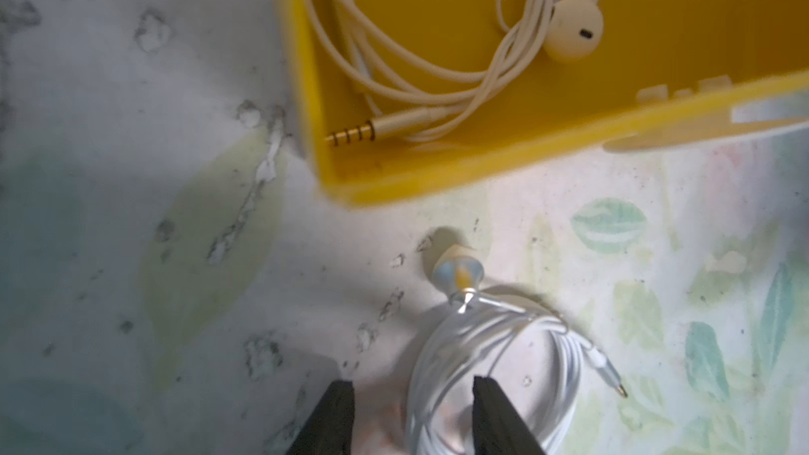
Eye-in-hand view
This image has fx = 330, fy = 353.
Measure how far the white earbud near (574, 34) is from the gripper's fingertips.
4.0 in
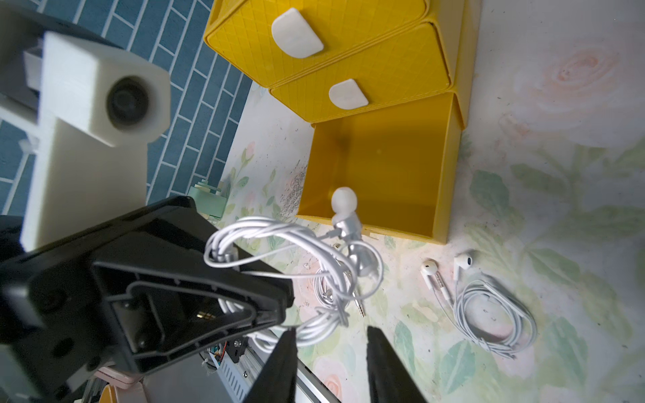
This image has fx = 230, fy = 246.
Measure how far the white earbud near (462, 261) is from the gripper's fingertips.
7.7 in
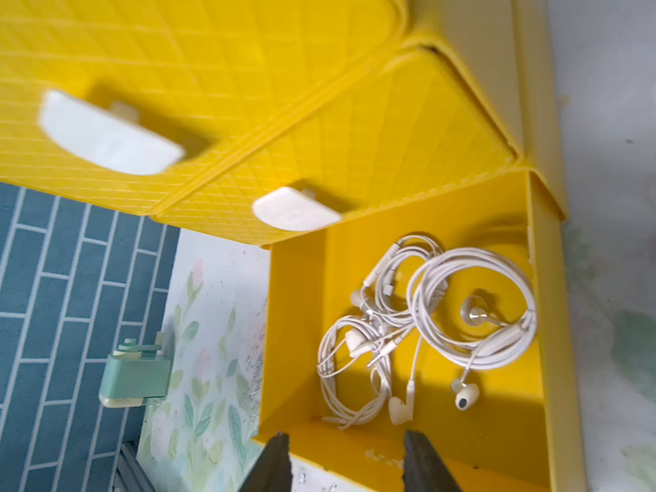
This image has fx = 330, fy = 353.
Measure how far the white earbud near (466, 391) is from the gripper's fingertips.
4.8 in
